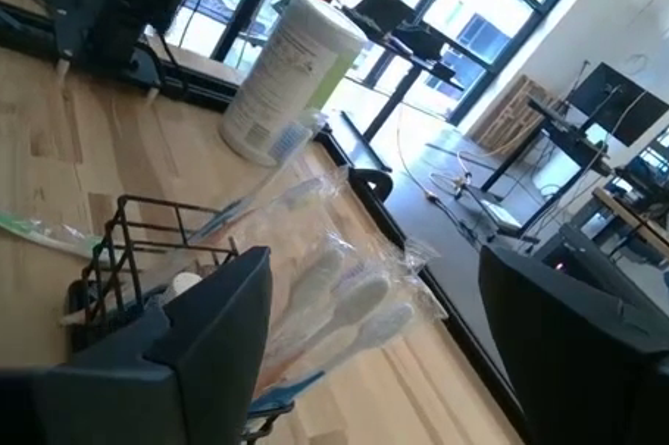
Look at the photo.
how far till the fingertips are even with the toothbrush at x=383, y=326
Tell me briefly.

Approx. 9.6 centimetres.

